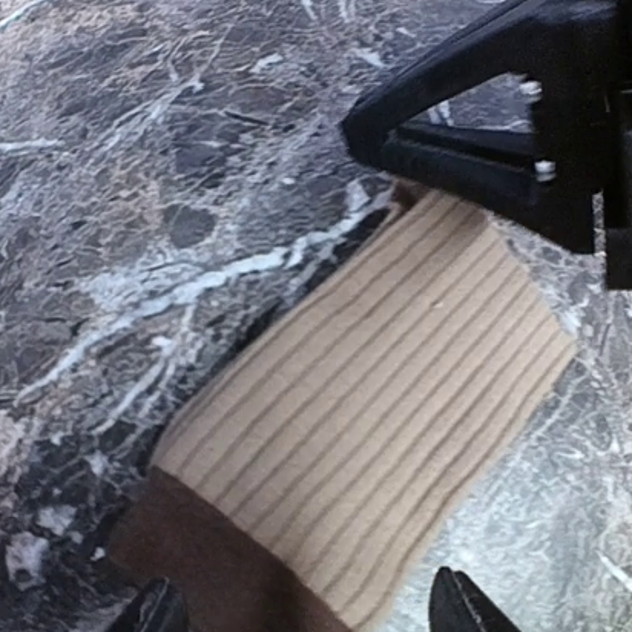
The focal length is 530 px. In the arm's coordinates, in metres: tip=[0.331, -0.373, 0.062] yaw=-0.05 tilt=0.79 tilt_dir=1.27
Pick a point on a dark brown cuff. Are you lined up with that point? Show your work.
Dark brown cuff: at (273, 631)
Spot straight below the gripper: (273, 574)
Gap right in the image ~ 0.000 m
Gap up in the image ~ -0.016 m
Image right, in the arm's axes = (cos(yaw), sin(yaw)) = (cos(-0.05), sin(-0.05)) = (0.999, -0.050)
Image up, in the arm's axes = (-sin(yaw), cos(yaw)) = (0.050, 0.999)
Move = gap right * image right + gap up * image up = 0.000 * (0.999, -0.050) + (-0.016) * (0.050, 0.999) = (-0.001, -0.016) m
Target = tip + move = (0.331, -0.373) + (-0.001, -0.016) = (0.330, -0.389) m
Distance to move = sqrt((-0.001)**2 + (-0.016)**2) = 0.016 m
Lined up (within 0.02 m)? 0.016 < 0.02, so yes
